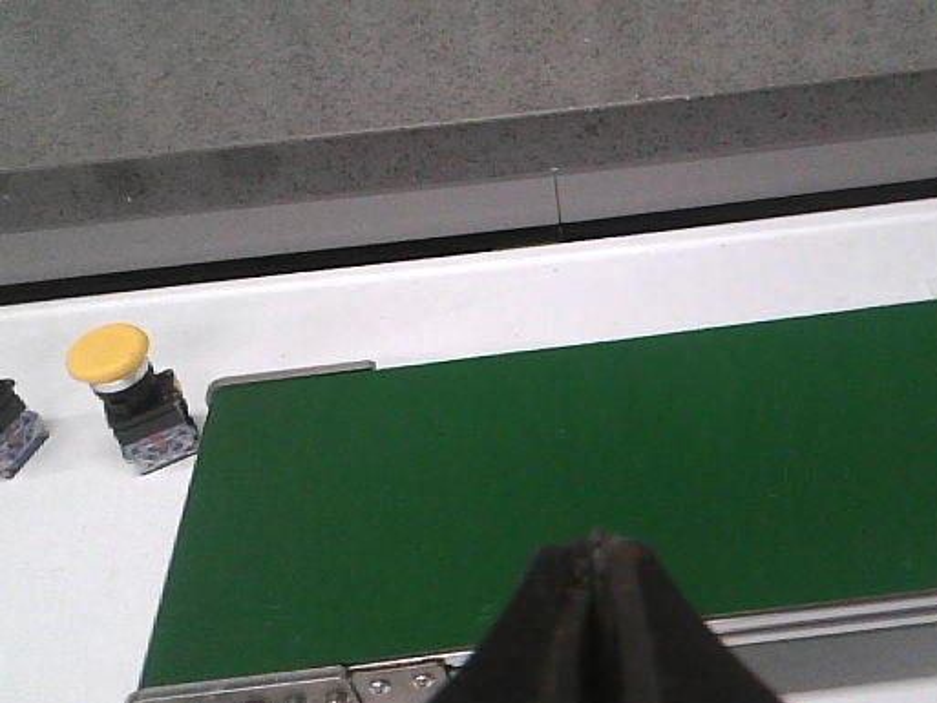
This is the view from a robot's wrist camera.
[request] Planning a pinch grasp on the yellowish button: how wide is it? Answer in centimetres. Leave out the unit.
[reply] 3.7
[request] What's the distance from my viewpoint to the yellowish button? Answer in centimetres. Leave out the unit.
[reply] 43.4
